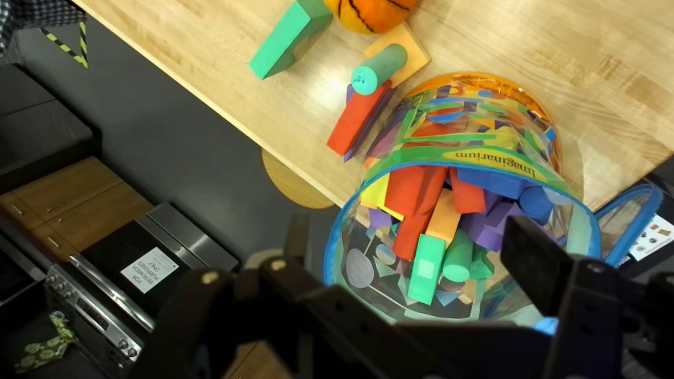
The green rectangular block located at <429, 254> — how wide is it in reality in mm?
39mm.

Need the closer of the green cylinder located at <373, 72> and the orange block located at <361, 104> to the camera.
The green cylinder.

